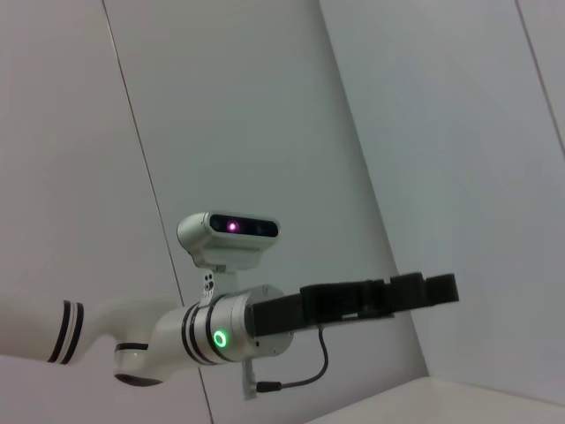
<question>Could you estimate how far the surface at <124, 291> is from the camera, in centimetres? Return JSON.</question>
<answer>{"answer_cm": 79}</answer>
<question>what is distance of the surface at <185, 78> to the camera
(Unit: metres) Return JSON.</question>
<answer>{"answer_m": 0.86}</answer>
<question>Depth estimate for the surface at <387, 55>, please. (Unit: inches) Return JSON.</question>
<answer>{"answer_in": 32}</answer>
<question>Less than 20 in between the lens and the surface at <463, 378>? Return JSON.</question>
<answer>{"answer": false}</answer>
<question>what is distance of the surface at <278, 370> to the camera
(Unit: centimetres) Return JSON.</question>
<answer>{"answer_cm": 86}</answer>
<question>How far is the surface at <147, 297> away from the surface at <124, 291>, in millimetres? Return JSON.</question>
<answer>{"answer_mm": 34}</answer>
